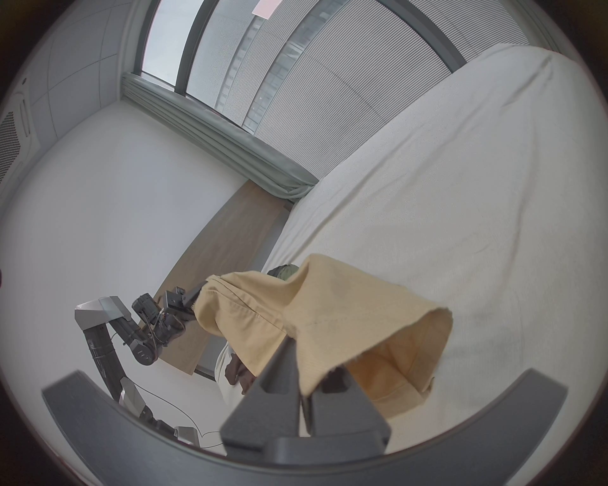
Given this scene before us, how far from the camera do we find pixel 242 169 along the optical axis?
1.270 meters

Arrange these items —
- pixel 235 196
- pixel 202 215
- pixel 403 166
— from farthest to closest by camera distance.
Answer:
pixel 235 196 > pixel 202 215 > pixel 403 166

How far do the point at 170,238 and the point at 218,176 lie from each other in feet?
2.184

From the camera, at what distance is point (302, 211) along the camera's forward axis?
1.065 m

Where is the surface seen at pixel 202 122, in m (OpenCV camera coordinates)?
(-0.824, -0.991, 1.022)

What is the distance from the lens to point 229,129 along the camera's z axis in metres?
1.056

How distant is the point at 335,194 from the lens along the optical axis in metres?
0.748

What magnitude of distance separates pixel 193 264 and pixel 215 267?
13.4 centimetres

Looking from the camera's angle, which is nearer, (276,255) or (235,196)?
(276,255)

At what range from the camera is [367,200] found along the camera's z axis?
47.4 cm

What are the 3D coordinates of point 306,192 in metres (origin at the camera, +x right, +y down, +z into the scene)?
(0.022, -0.416, 1.313)

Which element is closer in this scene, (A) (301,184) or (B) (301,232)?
(B) (301,232)

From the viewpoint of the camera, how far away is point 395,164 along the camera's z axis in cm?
44.1

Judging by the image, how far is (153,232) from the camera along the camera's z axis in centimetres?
84.3

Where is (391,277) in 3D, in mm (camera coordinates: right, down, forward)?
(151, 57, 258)

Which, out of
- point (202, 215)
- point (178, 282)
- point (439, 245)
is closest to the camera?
point (439, 245)

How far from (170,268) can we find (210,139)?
1061mm

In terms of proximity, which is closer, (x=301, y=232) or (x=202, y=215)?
(x=301, y=232)

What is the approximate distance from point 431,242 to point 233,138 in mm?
1409

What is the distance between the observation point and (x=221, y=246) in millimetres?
1025

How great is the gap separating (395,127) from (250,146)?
1.009 metres

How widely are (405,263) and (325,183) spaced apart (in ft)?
3.100

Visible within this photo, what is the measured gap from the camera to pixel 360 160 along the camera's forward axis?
75.2 cm
